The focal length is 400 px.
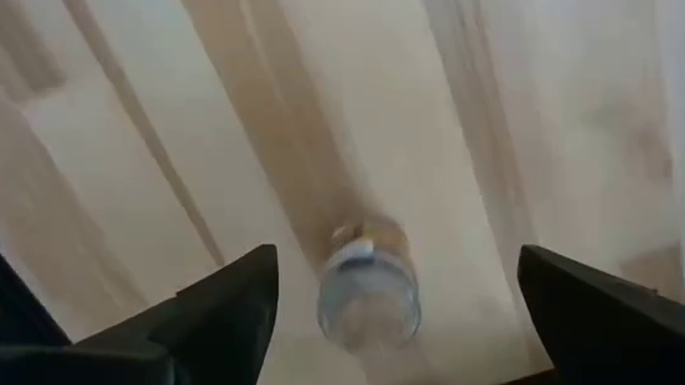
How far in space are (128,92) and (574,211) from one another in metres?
0.20

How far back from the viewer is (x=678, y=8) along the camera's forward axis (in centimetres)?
14.7

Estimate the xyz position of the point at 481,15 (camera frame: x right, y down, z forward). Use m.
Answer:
(0.053, -0.068, 0.151)

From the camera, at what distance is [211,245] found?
0.19 meters

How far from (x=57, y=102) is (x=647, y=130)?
9.73 inches

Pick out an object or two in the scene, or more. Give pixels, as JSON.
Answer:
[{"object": "tiny clear silver-topped shaker", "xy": [366, 294]}]

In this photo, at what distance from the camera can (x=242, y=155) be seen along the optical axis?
0.17 metres

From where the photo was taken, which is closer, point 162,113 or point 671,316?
point 671,316

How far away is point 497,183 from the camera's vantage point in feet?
0.57

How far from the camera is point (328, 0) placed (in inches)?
5.97

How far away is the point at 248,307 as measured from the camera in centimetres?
8.2

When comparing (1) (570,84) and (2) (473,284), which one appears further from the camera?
(2) (473,284)

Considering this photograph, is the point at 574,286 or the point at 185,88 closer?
the point at 574,286

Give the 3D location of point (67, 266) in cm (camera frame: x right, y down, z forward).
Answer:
(-12.8, 3.5, 19.6)

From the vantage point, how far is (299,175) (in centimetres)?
17.7

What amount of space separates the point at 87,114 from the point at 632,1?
221 mm

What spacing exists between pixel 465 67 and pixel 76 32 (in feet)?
0.50

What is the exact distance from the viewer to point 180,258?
19.3 centimetres
